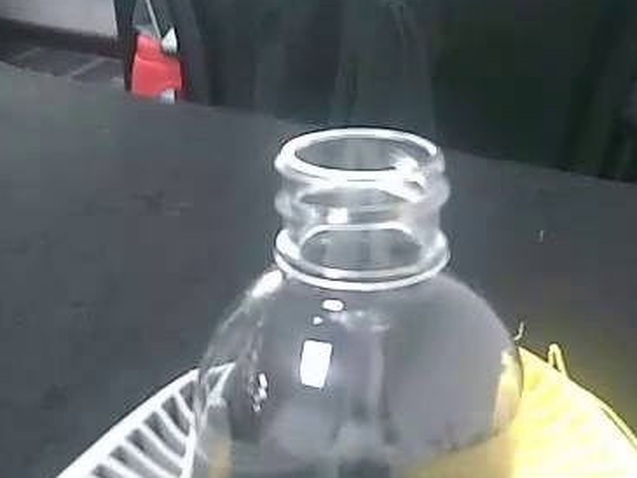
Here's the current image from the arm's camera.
farther object (the point at (489,0) | the point at (180,311)): the point at (489,0)
the point at (18,206) to the point at (150,295) depth separation: 5.3 cm
real distance the point at (161,273) to the point at (150,295): 1.6 cm
sensor-to-point at (630,243) distance: 36.6 cm
estimated depth of the point at (35,281): 32.9 cm
range to the point at (161,273): 33.7 cm
dist the point at (630,243) to the point at (180,311): 20.8 cm
